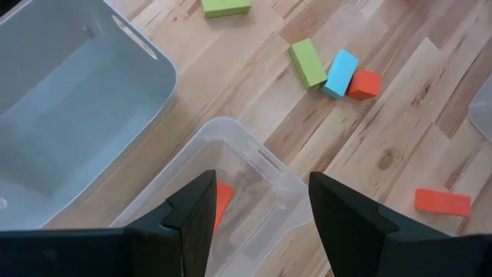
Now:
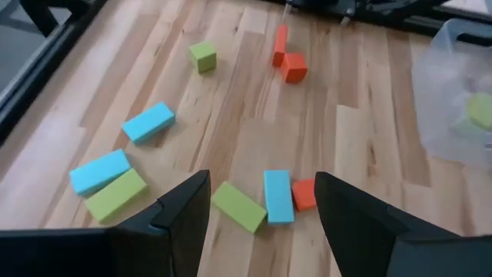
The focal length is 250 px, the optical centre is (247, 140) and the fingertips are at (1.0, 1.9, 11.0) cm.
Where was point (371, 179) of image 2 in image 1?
[412, 108]
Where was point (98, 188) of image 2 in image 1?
out of view
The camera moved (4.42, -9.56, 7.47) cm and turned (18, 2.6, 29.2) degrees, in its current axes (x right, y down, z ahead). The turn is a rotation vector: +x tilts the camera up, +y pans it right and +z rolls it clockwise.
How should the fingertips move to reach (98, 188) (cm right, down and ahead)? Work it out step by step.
Same point in image 1: out of view, so can't triangulate
Depth by eye ~ 28.2 cm
Right of the camera ~ -17.0 cm
Down from the camera ~ 5.5 cm
Offset = (right, down, depth) - fingertips = (-17.0, 5.5, 28.2) - (1.0, 1.9, 11.0) = (-18.0, 3.6, 17.2) cm
Would closing now pinch that exact spot? no
